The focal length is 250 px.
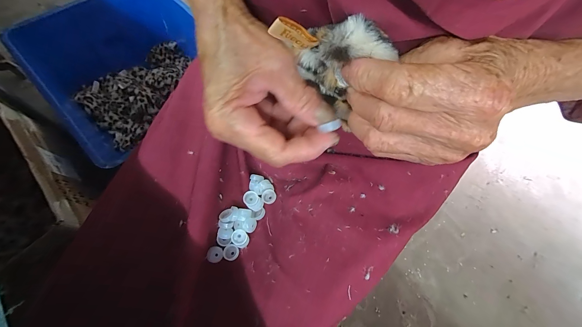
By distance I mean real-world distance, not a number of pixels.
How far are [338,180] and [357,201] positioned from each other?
0.028m

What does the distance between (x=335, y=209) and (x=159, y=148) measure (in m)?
0.202

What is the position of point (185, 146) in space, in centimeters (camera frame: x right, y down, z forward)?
(-11.8, -1.9, 28.5)

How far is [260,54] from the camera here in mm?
152

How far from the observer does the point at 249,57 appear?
15.2 cm

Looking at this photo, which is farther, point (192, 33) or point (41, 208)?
point (192, 33)

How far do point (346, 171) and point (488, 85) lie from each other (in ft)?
0.477

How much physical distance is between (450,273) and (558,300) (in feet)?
1.162

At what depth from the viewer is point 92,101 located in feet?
2.980

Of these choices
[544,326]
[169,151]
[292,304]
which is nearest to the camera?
[292,304]

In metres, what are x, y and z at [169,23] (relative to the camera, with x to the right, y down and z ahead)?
(-0.501, -0.575, 1.048)

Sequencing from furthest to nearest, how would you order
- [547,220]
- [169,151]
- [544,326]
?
[547,220]
[544,326]
[169,151]

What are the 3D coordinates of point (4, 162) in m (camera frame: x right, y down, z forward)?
(-0.726, -0.003, 0.646)

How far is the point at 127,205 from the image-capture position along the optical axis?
0.888 feet

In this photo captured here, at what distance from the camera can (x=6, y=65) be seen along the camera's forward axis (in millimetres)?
923

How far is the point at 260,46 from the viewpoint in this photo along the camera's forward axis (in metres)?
0.153

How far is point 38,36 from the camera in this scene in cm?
73.6

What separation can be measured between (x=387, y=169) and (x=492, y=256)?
0.951m

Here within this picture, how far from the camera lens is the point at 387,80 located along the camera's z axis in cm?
12.7

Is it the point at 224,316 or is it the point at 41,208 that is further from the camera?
the point at 41,208

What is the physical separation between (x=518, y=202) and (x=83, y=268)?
4.309ft

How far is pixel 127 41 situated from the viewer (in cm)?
98.1

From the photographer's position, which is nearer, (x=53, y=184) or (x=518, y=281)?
(x=53, y=184)
